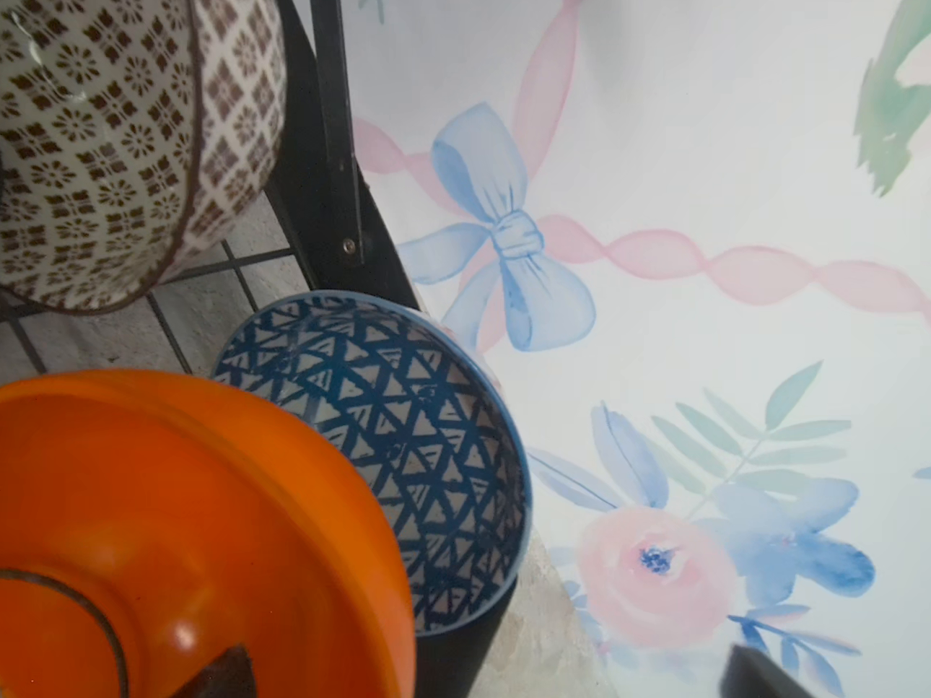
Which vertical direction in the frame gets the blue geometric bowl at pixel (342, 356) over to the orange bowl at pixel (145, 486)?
down
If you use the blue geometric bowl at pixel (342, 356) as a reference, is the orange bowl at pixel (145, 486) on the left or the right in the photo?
left
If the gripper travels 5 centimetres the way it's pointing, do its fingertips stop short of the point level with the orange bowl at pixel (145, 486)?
nope
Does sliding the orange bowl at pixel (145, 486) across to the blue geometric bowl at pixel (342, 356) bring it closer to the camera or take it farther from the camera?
farther
